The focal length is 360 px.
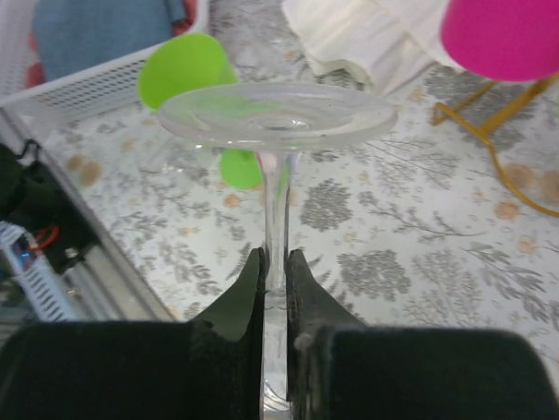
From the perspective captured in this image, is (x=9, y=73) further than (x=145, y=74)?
Yes

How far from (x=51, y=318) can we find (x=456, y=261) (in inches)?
18.77

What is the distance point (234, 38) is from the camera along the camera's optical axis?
1.772ft

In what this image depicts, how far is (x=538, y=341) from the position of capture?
1.011 ft

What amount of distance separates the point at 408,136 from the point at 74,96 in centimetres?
44.0

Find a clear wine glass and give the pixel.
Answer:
[277, 116]

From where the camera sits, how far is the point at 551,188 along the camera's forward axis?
0.349 meters

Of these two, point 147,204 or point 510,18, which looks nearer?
point 510,18

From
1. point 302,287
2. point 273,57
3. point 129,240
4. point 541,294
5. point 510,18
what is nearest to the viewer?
point 302,287

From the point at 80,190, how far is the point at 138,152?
10.1cm

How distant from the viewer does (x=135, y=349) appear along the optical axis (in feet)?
0.108

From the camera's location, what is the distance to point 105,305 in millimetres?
436

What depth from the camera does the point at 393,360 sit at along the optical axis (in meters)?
0.032

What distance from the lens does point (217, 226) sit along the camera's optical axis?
1.422ft

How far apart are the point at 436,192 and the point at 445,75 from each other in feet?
0.497

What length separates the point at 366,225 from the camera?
15.16 inches

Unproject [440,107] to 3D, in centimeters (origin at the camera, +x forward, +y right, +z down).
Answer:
(39.7, 17.8, -11.3)

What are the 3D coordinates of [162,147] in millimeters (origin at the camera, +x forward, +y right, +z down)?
(501, -162, -87)
